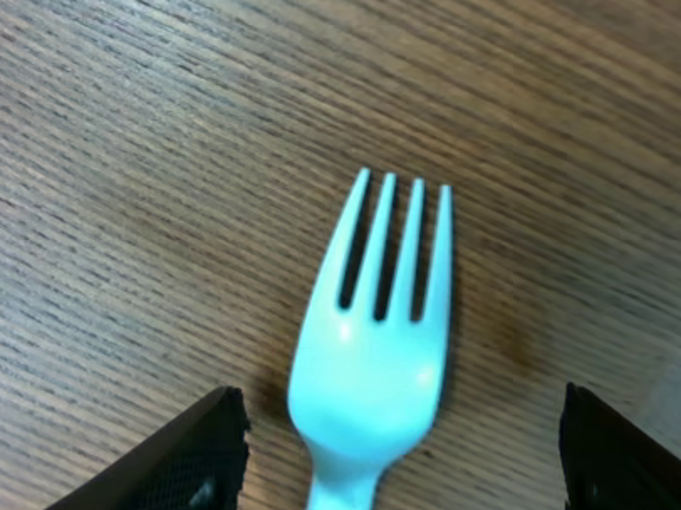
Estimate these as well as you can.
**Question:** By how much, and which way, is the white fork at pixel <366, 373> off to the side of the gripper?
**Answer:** Left: 0.6 centimeters.

